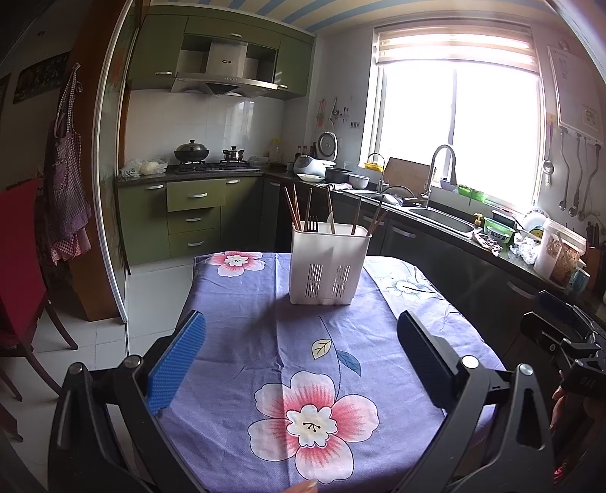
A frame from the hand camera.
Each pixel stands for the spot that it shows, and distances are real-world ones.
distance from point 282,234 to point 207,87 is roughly 5.0 ft
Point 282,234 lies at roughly 6.3 ft from the camera.
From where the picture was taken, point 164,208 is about 5.1 ft away.
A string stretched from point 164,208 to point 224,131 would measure 3.5 ft.
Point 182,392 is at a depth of 0.8 ft.
